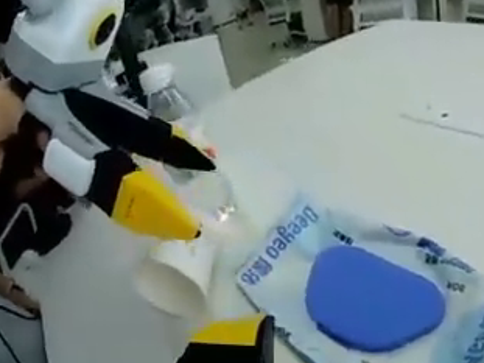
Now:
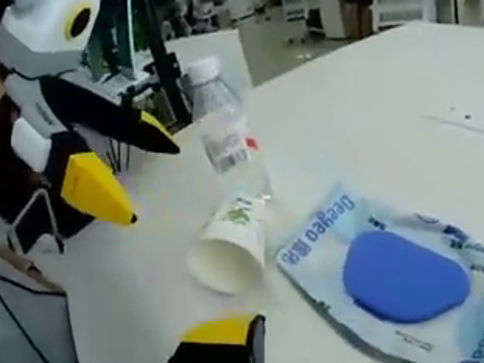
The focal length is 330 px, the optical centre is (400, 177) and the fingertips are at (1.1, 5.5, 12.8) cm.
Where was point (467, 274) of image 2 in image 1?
[443, 294]
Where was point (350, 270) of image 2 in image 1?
[313, 291]
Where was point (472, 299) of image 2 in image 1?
[448, 323]
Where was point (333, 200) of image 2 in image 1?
[295, 212]
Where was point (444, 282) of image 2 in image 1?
[416, 303]
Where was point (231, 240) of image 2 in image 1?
[168, 263]
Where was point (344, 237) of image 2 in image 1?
[307, 254]
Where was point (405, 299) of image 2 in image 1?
[373, 324]
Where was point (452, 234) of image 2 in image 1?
[426, 247]
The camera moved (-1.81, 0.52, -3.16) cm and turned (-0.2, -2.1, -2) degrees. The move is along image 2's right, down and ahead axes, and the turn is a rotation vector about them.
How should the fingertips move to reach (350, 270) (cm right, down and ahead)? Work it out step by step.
Same point in image 1: (313, 291)
Lens distortion: too large to triangulate
Depth by eye ~ 26.3 cm
Right of the camera ~ -4.1 cm
Down from the camera ~ 7.7 cm
From the fingertips = (right, down, depth) - fingertips = (-4.1, 7.7, 26.3) - (1.1, 5.5, 12.8) = (-5.2, 2.2, 13.5) cm
Would the fingertips close on that exact spot? no
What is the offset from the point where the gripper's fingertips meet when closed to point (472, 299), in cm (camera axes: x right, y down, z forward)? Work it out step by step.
Same point in image 1: (448, 323)
Lens distortion: too large to triangulate
Depth by eye ~ 23.3 cm
Right of the camera ~ 5.4 cm
Down from the camera ~ 9.3 cm
From the fingertips = (right, down, depth) - fingertips = (5.4, 9.3, 23.3) - (1.1, 5.5, 12.8) = (4.3, 3.8, 10.5) cm
Would the fingertips close on that exact spot? no
